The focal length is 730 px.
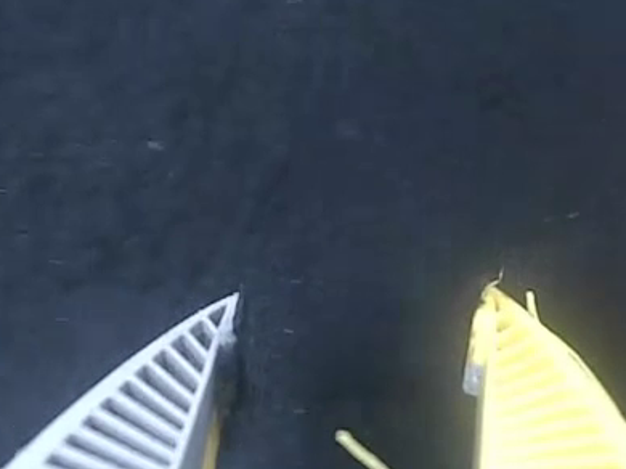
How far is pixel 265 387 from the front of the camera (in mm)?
172

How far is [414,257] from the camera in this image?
0.611 feet

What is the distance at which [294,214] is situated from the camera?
18.8cm

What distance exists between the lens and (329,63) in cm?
20.6

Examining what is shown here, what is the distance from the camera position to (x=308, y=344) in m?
0.176

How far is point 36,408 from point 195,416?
0.261 feet

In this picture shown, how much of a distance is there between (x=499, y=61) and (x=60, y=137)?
12.4cm

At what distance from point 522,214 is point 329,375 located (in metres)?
0.067

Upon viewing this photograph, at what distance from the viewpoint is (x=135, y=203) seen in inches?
7.30

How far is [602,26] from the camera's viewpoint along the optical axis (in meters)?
0.218

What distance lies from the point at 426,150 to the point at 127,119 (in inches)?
3.16

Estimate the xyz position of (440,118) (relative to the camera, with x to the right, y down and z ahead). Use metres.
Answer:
(0.036, -0.032, 0.202)

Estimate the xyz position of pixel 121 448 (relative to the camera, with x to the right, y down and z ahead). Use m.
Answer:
(-0.025, 0.028, 0.096)

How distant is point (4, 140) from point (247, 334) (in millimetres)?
81

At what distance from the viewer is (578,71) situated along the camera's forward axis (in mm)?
211

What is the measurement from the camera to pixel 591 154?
20.1cm

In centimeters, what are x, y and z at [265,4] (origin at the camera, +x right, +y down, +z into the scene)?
(-1.4, -6.7, 21.1)

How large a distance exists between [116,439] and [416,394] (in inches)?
3.64
